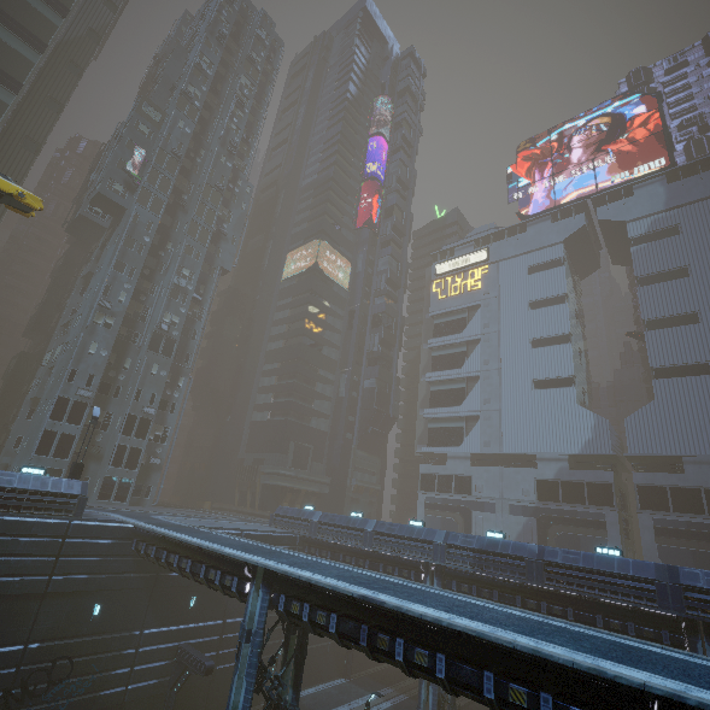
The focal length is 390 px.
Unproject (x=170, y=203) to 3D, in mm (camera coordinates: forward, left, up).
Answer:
(46149, 22316, 18288)

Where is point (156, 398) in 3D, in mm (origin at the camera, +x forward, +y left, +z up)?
(39722, 20916, -4564)

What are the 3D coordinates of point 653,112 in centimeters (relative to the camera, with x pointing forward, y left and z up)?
(5553, -4140, 3362)

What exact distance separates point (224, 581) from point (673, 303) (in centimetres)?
5356

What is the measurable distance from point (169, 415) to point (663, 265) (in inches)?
2377

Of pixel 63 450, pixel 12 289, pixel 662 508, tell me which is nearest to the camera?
pixel 63 450

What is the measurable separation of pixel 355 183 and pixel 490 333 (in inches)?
1622

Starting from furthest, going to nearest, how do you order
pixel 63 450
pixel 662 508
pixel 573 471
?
pixel 573 471 → pixel 662 508 → pixel 63 450

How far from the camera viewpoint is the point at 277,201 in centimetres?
7572

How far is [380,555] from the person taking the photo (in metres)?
28.9

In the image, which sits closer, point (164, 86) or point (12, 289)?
point (164, 86)

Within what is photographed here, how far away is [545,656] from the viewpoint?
8833 millimetres

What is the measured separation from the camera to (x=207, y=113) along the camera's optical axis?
52542 millimetres

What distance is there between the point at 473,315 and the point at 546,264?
1241 centimetres

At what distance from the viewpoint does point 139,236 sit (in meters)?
41.0

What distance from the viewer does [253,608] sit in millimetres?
15691

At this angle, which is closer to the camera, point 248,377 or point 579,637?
point 579,637

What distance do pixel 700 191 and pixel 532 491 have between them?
41554mm

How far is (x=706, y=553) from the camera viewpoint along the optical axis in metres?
36.5

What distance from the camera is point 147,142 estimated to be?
147 feet

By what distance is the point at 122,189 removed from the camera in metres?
41.9

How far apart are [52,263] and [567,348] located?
95528 mm

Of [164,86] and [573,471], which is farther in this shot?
[164,86]
